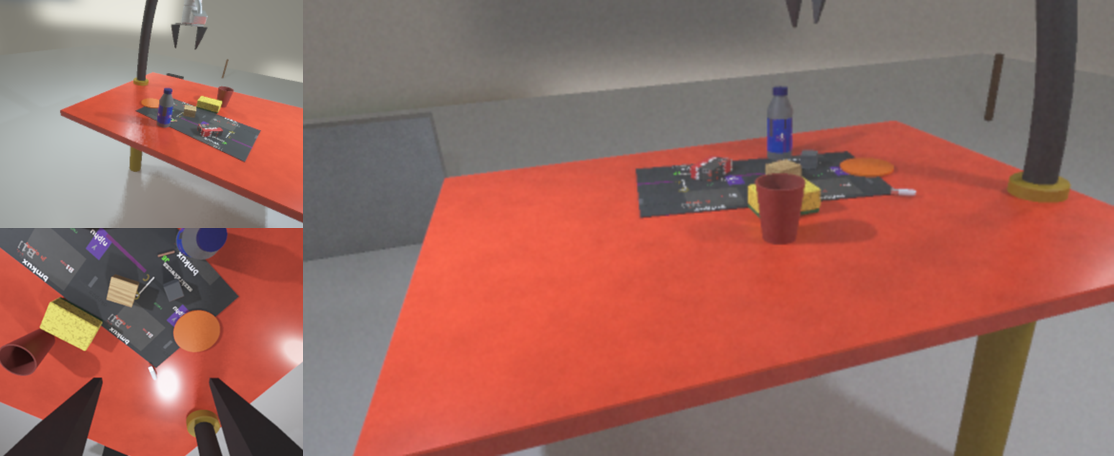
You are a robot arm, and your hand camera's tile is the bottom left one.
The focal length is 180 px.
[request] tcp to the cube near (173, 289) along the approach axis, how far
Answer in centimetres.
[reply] Close to 23.3 cm.
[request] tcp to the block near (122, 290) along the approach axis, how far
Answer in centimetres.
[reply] Close to 23.1 cm.
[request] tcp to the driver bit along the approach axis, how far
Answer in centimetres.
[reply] Close to 26.0 cm.
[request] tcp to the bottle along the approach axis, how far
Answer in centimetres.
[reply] Close to 12.4 cm.
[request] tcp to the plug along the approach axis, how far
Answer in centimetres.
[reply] Close to 24.9 cm.
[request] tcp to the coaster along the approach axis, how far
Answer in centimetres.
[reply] Close to 25.6 cm.
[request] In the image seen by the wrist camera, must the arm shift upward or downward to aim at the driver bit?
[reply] Go up to aim at the driver bit.
